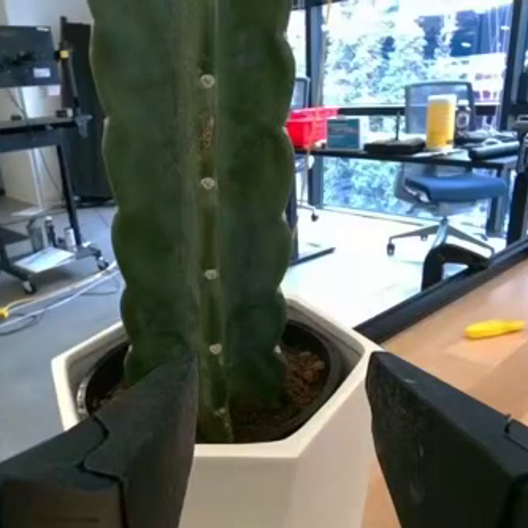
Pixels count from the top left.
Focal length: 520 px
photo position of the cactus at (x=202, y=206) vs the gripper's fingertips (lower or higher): higher
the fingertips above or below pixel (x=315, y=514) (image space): above
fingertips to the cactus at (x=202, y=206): left 0.9 inches / up 0.9 inches / forward 3.0 inches
